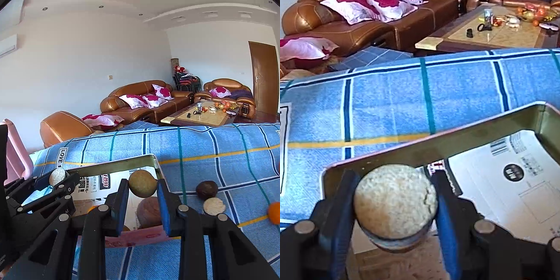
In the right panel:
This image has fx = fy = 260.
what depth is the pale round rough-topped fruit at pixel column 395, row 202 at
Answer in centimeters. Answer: 9.8
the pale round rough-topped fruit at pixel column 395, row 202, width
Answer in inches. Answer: 1.3
